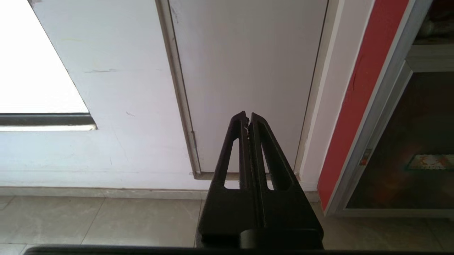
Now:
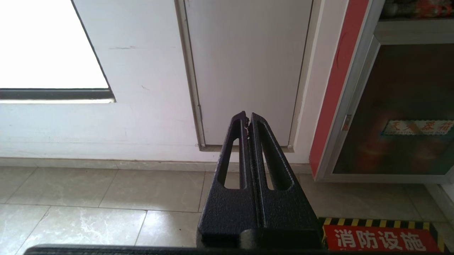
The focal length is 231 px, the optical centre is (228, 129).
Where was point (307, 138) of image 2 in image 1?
[315, 166]
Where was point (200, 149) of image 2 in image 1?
[195, 177]
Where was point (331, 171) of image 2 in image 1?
[344, 205]
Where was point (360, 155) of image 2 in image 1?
[378, 189]
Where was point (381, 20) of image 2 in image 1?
[415, 43]
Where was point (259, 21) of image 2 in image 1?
[261, 39]
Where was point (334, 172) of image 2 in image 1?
[347, 207]
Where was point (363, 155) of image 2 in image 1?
[382, 189]
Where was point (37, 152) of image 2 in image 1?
[13, 181]
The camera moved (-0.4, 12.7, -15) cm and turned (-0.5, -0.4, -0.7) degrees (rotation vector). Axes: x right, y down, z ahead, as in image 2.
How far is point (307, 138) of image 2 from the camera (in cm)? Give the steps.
Same point in image 1: (315, 166)
Lens distortion: small
Without the rotation = (315, 166) rotated by (0.5, 0.4, 0.7) degrees = (316, 165)
Shift in y = 165 − 138 = 27 px
Pixels from centre = 165 − 129 = 36 px
Depth = (focal length × move down − pixels from centre × move ahead) ÷ shift = (231 × 12.7 − 36 × (-15)) ÷ 27 = (2933.7 − (-540)) ÷ 27 = 3473.7 ÷ 27 = 128.7 cm
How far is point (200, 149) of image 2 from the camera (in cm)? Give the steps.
Same point in image 1: (195, 177)
Lens distortion: small
Without the rotation = (195, 177) rotated by (0.5, 0.4, 0.7) degrees = (196, 174)
Shift in y = 174 − 149 = 25 px
Pixels from centre = 174 − 129 = 45 px
Depth = (focal length × move down − pixels from centre × move ahead) ÷ shift = (231 × 12.7 − 45 × (-15)) ÷ 25 = (2933.7 − (-675)) ÷ 25 = 3608.7 ÷ 25 = 144.3 cm
